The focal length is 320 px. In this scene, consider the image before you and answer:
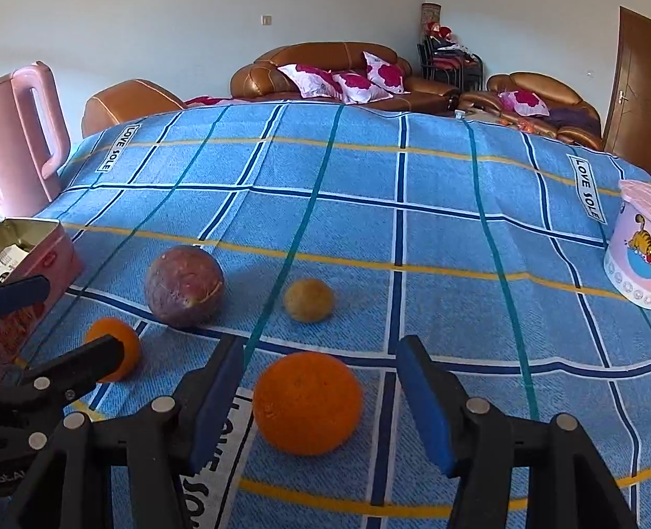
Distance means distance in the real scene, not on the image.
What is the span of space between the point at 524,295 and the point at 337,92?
2.279 metres

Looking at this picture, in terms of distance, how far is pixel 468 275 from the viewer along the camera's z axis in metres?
0.215

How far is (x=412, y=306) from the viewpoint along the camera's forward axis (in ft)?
0.643

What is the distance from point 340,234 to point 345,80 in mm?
2448

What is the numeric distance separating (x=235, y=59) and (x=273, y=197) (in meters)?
2.547

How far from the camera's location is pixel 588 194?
27.8cm

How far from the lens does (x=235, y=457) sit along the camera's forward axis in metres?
0.124

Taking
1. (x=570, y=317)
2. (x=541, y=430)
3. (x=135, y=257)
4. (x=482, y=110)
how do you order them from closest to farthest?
1. (x=541, y=430)
2. (x=570, y=317)
3. (x=135, y=257)
4. (x=482, y=110)

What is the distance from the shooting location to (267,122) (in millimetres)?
357

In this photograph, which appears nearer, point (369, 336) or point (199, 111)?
point (369, 336)

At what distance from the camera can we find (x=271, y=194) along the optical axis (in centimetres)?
29.0

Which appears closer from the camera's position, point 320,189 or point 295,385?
point 295,385

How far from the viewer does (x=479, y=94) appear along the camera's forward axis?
2.685 metres

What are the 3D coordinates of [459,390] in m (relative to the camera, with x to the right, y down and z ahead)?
(0.039, 0.036, 0.082)

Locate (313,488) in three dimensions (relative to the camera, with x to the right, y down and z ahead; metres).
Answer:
(-0.004, 0.096, 0.114)

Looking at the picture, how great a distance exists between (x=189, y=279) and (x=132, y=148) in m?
0.328

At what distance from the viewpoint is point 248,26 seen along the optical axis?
80.90 inches

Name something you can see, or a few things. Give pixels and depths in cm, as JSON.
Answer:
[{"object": "bigger orange", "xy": [308, 403], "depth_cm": 11.7}]
